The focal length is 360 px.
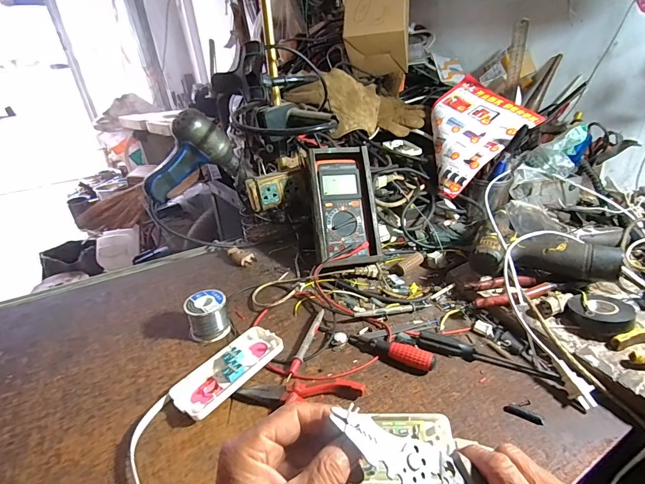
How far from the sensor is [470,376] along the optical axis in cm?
43.2

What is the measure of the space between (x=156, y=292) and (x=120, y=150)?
6.976 ft

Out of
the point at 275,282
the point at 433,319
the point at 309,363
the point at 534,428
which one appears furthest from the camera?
the point at 275,282

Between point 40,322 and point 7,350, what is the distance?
0.174ft

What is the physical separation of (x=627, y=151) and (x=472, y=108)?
0.392 metres

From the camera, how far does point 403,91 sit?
100.0cm

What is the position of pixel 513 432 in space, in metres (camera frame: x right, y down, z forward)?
(0.204, 0.201, 0.369)

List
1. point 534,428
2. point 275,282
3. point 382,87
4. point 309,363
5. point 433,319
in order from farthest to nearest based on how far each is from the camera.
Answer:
point 382,87, point 275,282, point 433,319, point 309,363, point 534,428

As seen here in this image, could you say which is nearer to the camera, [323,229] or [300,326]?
[300,326]

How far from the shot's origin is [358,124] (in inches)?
30.97

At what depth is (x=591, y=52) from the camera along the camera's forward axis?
2.581ft

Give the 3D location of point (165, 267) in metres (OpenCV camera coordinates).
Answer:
(-0.274, 0.045, 0.675)

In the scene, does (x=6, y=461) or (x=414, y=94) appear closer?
(x=6, y=461)

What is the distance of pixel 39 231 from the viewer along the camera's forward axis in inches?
95.99

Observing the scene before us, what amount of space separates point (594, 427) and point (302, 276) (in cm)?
43.7

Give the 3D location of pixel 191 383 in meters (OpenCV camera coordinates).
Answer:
(-0.149, 0.164, 0.440)

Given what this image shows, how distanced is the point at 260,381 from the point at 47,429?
0.216m

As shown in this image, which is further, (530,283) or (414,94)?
(414,94)

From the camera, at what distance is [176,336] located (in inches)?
20.37

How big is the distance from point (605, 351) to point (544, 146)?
1.444 ft

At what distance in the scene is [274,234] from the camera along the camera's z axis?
0.723 m

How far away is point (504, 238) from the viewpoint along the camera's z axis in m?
0.544

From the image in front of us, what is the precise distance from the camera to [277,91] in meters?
0.625
